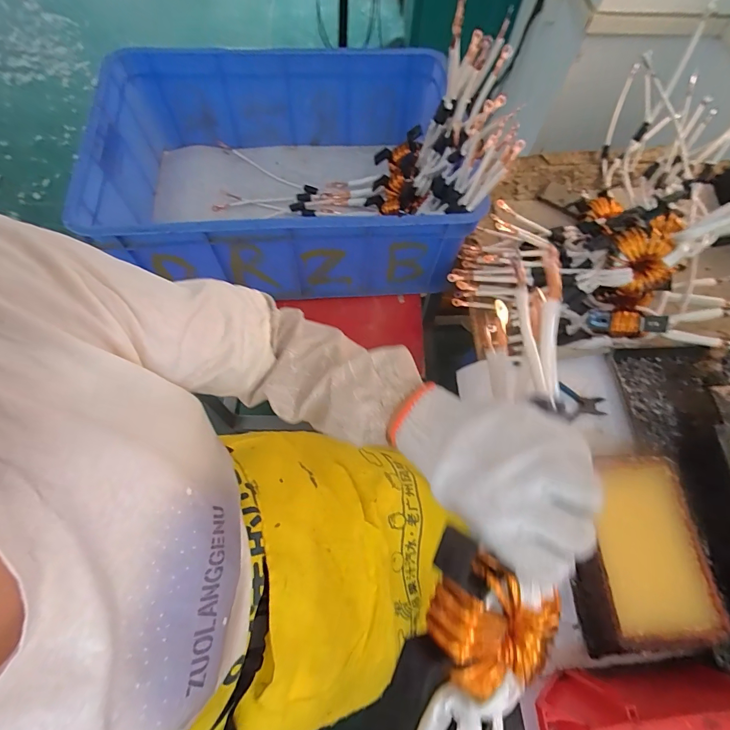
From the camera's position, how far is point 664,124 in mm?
826

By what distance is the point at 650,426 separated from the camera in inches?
22.82

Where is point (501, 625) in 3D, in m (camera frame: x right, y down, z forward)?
(0.081, 0.155, 0.228)

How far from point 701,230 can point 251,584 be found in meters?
0.71

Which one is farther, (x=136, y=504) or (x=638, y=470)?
(x=638, y=470)

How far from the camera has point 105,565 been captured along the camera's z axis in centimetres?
21.3

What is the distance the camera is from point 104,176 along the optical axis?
0.66 meters

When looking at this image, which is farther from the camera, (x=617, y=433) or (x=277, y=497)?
(x=617, y=433)

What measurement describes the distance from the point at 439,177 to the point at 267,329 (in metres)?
0.50

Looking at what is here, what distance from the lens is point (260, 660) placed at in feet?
1.22

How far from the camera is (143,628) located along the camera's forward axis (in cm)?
22.8

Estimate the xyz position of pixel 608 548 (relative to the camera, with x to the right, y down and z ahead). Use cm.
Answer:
(29.3, 22.1, 46.1)

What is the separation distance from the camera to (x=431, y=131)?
0.72 metres

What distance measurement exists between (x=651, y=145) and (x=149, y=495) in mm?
1119

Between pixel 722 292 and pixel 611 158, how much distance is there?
0.38 m

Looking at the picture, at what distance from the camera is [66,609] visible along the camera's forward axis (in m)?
0.19

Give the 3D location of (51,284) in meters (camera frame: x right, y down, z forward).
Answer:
(-0.168, -0.043, 0.209)

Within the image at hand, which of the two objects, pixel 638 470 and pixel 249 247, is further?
pixel 249 247

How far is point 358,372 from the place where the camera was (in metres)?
0.31

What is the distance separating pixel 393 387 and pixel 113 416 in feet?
0.61

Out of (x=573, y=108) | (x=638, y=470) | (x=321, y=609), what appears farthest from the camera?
(x=573, y=108)

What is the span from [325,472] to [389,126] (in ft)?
2.40

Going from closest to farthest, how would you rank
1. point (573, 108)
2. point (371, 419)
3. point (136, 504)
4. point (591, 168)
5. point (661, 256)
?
point (136, 504)
point (371, 419)
point (661, 256)
point (591, 168)
point (573, 108)
